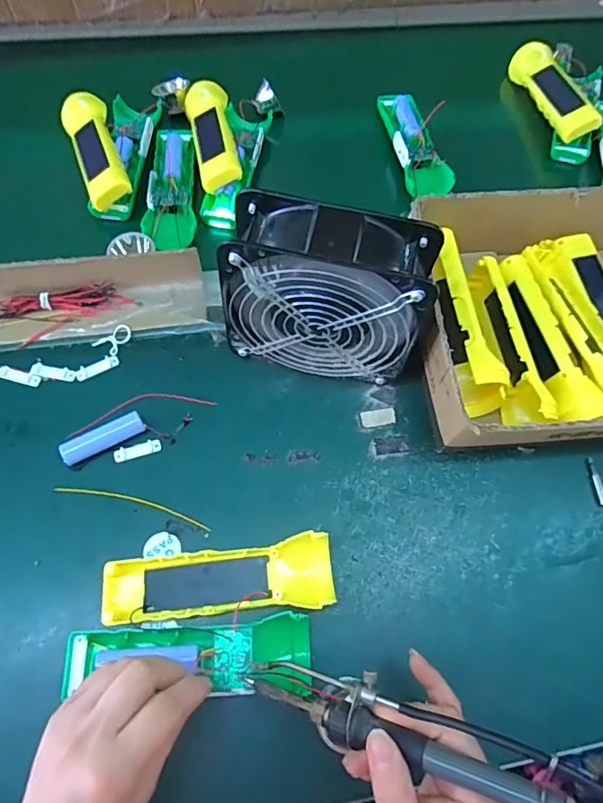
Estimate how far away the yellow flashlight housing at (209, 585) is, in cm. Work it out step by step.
Edge pixels: (101, 591), (332, 571)
True span: about 17.0 cm
Apparent span = sqrt((332 - 101)^2 + (591 - 571)^2) = 232 px
Focal length: about 510 px
Depth = focal length * true span / apparent span = 510 * 17.0 / 232 = 37.4 cm
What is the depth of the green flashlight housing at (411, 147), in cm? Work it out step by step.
Edge pixels: (398, 94), (435, 196)
True span: about 12.5 cm
Apparent span = sqrt((435 - 398)^2 + (196 - 94)^2) = 109 px
Depth = focal length * true span / apparent span = 510 * 12.5 / 109 = 58.5 cm
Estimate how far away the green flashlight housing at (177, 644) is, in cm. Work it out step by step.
Edge pixels: (63, 672), (311, 649)
True span: about 17.1 cm
Apparent span = sqrt((311 - 63)^2 + (672 - 649)^2) = 249 px
Depth = focal length * true span / apparent span = 510 * 17.1 / 249 = 35.0 cm
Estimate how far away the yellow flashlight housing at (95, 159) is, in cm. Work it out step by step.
Edge pixels: (73, 92), (111, 208)
True span: about 12.7 cm
Apparent span = sqrt((111 - 73)^2 + (208 - 92)^2) = 122 px
Depth = focal length * true span / apparent span = 510 * 12.7 / 122 = 53.1 cm
